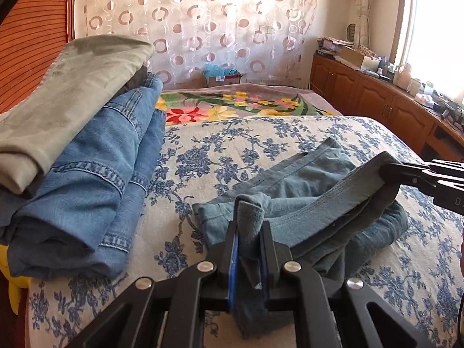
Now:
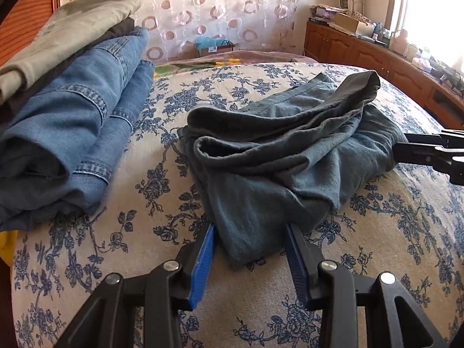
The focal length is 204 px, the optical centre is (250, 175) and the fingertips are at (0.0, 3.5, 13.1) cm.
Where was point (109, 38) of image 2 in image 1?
[122, 93]
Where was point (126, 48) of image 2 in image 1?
[139, 107]
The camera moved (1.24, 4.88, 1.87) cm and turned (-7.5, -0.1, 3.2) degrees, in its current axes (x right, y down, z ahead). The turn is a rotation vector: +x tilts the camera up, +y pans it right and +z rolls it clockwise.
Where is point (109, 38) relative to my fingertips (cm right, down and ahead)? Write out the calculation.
Same point in image 1: (122, 93)
Lens distortion: too large to triangulate
Depth by eye ≈ 14.5 cm
Right of the camera ≈ -15.7 cm
Down from the camera ≈ -15.2 cm
From the fingertips = (right, down, depth) − fingertips = (-15.7, -15.2, 14.5) − (0.0, 3.5, 13.1) = (-15.7, -18.7, 1.4) cm
Is that point where the fingertips would close? no
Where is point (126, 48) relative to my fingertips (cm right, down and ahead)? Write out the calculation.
Same point in image 1: (139, 107)
Lens distortion: too large to triangulate
Depth by eye ≈ 16.1 cm
Right of the camera ≈ -13.8 cm
Down from the camera ≈ -14.1 cm
From the fingertips = (right, down, depth) − fingertips = (-13.8, -14.1, 16.1) − (0.0, 3.5, 13.1) = (-13.8, -17.6, 3.0) cm
Is that point where the fingertips would close? no
